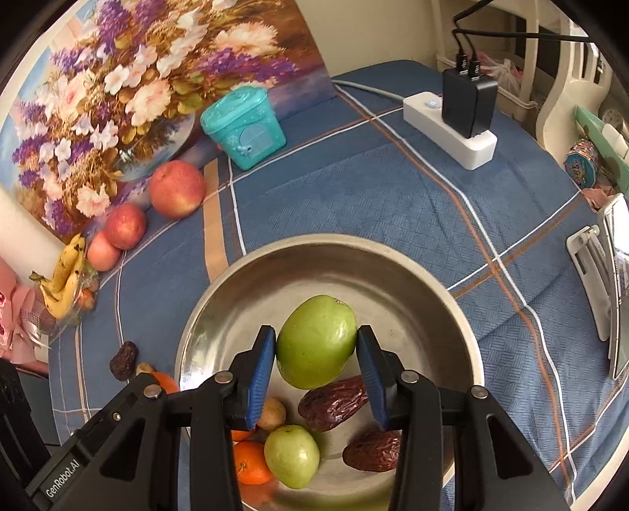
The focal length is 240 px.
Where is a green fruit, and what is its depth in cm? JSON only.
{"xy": [317, 336], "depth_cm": 10.4}
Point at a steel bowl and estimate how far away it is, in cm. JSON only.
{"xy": [416, 320], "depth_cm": 15.8}
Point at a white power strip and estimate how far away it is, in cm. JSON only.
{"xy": [422, 109], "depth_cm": 20.5}
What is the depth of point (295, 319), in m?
0.11
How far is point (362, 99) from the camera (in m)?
0.28
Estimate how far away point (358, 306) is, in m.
0.18
